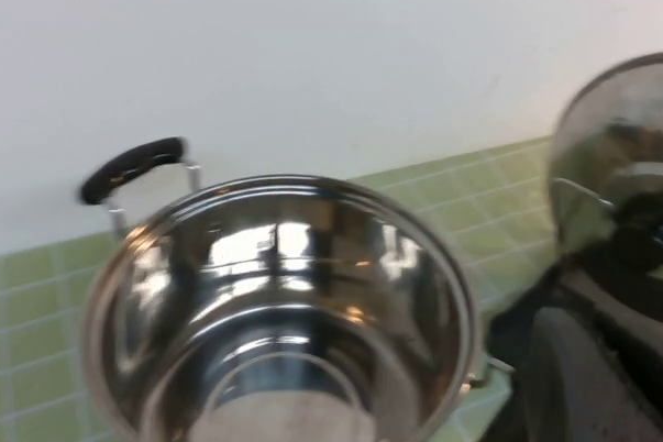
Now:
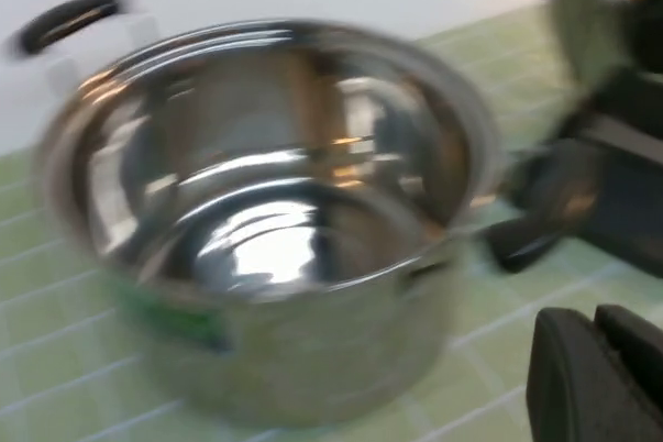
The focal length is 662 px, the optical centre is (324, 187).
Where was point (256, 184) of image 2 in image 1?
[265, 305]
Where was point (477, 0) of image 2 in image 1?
[486, 135]
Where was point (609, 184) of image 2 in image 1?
hidden
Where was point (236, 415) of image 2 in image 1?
out of view
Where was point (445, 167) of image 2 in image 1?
[438, 333]
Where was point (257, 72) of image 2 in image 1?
[283, 217]
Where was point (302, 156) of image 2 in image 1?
[312, 287]
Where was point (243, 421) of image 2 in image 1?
out of view
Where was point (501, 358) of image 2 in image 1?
out of view
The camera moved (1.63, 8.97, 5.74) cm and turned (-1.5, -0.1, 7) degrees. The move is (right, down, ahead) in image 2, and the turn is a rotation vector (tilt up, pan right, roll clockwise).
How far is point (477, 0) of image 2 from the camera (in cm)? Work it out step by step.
In image 1: (486, 135)
Lens distortion: small
Without the rotation = (486, 135) rotated by (1.5, 0.1, -7) degrees = (479, 98)
Shift in y = 98 - 0 = 98 px
Pixels from centre = 98 - 187 = -89 px
Depth = (focal length * move down - pixels from centre * move ahead) / shift = (662 * 8.97 - (-89) * 5.74) / 98 = (5938.14 - (-510.86)) / 98 = 6449 / 98 = 65.8 cm
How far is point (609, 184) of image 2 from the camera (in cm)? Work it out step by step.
In image 1: hidden, so can't triangulate
Estimated depth ≈ 50.3 cm
